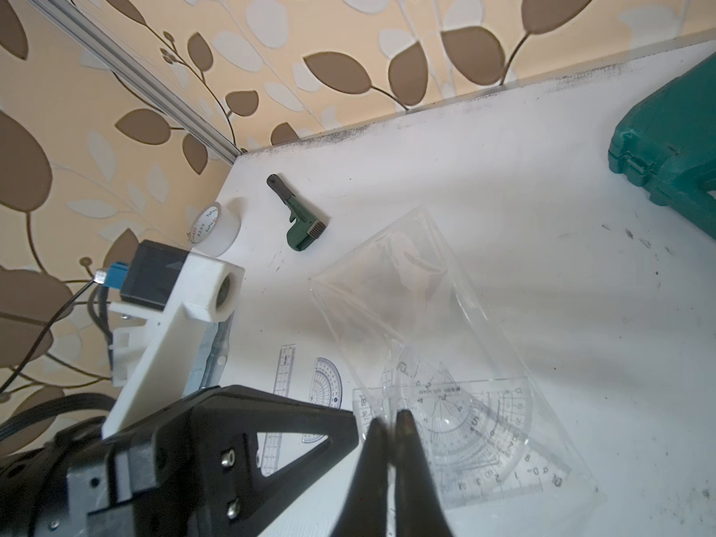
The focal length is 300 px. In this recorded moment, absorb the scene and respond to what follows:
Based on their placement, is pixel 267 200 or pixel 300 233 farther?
pixel 267 200

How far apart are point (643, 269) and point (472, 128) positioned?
0.261 meters

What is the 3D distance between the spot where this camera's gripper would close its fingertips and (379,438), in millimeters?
14

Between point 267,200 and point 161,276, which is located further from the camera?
point 267,200

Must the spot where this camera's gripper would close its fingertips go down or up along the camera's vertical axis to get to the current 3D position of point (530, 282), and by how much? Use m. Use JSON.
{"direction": "up", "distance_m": 0.036}

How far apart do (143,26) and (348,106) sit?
1.251 feet

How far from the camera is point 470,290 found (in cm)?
31.7

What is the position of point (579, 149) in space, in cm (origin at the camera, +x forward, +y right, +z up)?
(30.8, 24.4, 12.2)

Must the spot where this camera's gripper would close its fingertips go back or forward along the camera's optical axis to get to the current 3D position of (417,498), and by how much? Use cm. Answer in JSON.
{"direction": "back", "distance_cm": 3.1}

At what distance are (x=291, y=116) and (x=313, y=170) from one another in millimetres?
137

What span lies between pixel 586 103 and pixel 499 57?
5.39 inches

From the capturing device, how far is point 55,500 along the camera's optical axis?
13.7 cm

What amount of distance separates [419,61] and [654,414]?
1.549 feet

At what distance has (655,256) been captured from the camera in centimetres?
23.6

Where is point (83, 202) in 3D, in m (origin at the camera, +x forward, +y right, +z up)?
(0.625, -0.523, 0.120)

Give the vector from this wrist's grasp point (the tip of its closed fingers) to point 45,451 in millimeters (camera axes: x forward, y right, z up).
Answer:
(56, -150, -28)

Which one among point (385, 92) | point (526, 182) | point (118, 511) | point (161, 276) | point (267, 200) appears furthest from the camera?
point (267, 200)

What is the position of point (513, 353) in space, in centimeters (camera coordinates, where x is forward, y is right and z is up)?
(27.1, 14.7, -7.4)

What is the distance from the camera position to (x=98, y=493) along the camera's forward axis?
0.435 ft

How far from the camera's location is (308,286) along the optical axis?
458 mm

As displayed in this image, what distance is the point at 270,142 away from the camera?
72.4cm

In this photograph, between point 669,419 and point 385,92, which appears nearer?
point 669,419

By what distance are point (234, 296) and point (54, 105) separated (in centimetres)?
68.0

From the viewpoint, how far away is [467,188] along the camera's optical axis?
370mm

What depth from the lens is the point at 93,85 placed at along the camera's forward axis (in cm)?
61.6

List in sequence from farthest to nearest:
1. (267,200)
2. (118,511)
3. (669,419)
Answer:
1. (267,200)
2. (669,419)
3. (118,511)

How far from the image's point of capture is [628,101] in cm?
29.7
